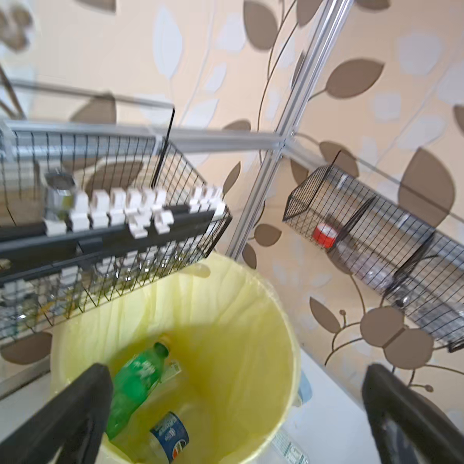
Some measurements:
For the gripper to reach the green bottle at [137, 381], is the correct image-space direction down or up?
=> Down.
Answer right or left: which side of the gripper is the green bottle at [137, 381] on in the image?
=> Left.
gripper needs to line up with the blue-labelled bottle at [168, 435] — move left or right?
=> Left.
